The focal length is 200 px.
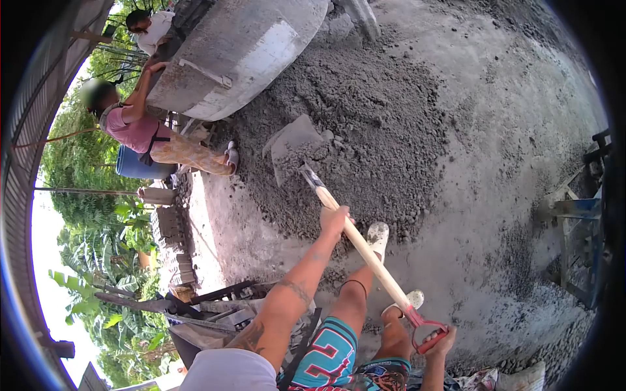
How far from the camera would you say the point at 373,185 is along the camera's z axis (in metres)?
0.998

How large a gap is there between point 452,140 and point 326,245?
1013 mm

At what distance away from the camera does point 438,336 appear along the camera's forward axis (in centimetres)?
40.9

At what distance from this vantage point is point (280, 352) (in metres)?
0.261

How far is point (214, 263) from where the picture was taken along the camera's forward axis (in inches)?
83.44

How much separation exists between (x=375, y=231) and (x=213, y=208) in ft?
5.942

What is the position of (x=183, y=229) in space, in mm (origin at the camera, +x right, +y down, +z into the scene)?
(-1908, 405, 2582)

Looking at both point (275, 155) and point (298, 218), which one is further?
point (298, 218)

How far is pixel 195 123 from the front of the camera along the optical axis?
55.42 inches

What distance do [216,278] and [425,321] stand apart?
7.595 feet

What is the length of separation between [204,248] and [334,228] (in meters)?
2.282

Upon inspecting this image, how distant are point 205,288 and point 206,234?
0.821m

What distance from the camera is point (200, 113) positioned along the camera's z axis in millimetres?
961

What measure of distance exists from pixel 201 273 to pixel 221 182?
133.9cm

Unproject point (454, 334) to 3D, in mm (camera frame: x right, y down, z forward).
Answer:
(414, 380, 374)

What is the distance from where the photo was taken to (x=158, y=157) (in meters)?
1.088

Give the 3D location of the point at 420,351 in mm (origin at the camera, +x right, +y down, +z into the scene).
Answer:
(338, 458, 422)

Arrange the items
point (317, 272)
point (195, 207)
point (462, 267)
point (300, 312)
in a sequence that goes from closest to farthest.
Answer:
point (300, 312)
point (317, 272)
point (462, 267)
point (195, 207)

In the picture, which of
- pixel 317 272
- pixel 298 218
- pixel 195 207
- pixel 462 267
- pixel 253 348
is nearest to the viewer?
pixel 253 348

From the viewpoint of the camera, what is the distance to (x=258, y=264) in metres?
1.701

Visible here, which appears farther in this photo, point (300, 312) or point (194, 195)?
point (194, 195)

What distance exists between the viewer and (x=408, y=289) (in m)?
1.077

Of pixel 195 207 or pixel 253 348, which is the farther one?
pixel 195 207
